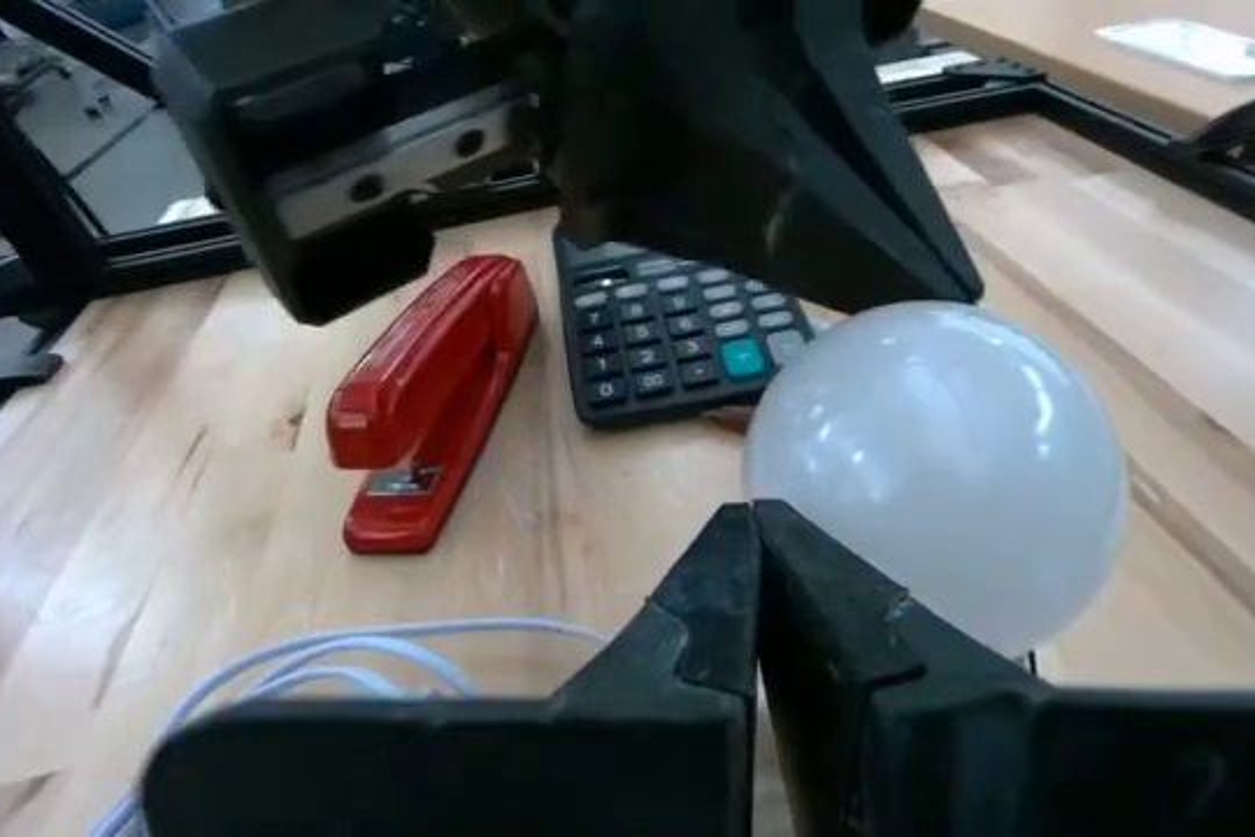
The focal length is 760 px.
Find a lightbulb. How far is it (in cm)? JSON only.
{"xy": [933, 440], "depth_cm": 11.6}
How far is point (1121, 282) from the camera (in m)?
0.397
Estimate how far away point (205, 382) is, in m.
0.432
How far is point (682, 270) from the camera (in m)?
0.404
